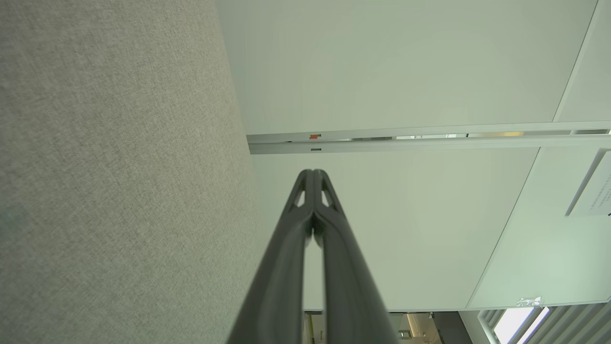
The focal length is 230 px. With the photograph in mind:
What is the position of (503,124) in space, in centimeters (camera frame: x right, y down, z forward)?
(61.0, -12.0, 69.9)

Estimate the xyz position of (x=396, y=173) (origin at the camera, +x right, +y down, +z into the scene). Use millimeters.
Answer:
(317, 32, 807)

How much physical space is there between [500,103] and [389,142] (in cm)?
33.4

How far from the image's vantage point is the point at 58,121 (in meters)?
0.126

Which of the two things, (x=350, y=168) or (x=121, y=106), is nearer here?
(x=121, y=106)

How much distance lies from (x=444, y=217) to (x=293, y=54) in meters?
0.794

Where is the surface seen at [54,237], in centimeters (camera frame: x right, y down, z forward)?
(-14.1, 4.1, 12.3)

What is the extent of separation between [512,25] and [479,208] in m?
0.600

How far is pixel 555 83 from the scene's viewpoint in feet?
2.075

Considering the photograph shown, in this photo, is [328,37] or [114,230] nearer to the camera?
[114,230]

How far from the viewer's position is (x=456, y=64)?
2.069 feet

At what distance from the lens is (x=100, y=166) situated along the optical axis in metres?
0.150

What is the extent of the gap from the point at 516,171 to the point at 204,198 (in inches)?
38.20

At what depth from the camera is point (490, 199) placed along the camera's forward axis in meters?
0.826

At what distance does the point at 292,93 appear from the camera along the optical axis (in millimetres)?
698

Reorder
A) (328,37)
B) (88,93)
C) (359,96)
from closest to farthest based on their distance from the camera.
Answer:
(88,93)
(328,37)
(359,96)

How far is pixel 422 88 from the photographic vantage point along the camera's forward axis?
66.7 centimetres

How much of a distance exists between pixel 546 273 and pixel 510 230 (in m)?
0.365

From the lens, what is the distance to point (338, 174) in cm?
82.5

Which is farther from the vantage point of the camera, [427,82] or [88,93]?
[427,82]

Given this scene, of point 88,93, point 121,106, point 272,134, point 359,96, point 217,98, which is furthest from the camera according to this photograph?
point 272,134

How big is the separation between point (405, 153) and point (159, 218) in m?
0.734

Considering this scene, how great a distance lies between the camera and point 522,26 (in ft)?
1.882
